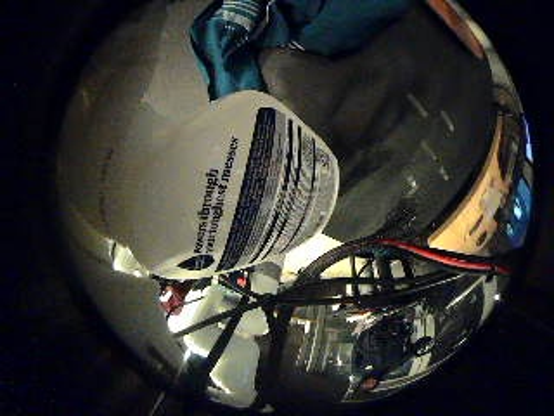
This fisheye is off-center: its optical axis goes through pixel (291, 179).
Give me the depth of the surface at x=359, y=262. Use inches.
57.5 inches
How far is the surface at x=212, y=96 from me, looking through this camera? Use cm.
17.9 centimetres
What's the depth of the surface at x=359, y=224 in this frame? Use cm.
25.4 centimetres
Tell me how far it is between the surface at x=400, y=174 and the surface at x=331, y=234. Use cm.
19.8 centimetres
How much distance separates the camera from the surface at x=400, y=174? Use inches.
7.4 inches
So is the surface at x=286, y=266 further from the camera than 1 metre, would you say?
Yep
